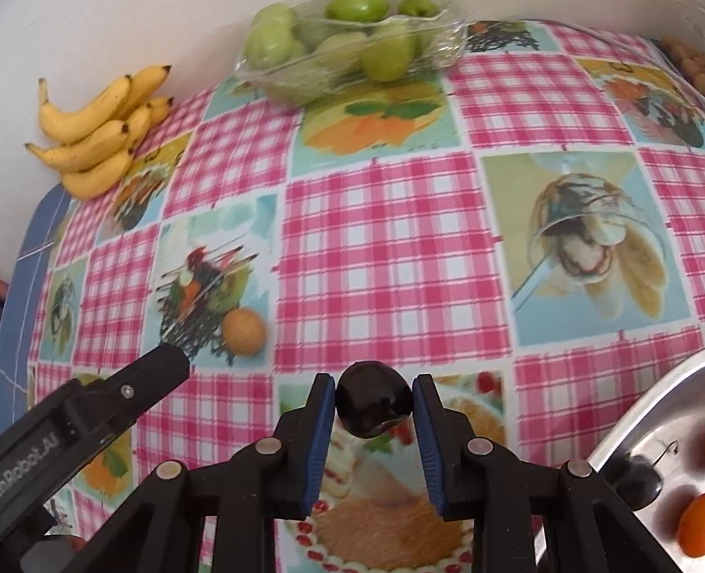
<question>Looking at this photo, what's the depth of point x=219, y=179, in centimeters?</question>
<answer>24.6 centimeters</answer>
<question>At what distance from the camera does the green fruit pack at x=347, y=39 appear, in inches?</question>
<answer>7.7 inches</answer>
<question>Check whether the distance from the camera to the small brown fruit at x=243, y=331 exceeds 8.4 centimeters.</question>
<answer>Yes</answer>
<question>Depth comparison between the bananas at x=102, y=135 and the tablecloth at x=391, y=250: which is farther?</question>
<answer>The bananas</answer>
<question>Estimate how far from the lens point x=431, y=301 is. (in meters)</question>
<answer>0.165 meters</answer>
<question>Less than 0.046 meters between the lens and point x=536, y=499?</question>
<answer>No</answer>
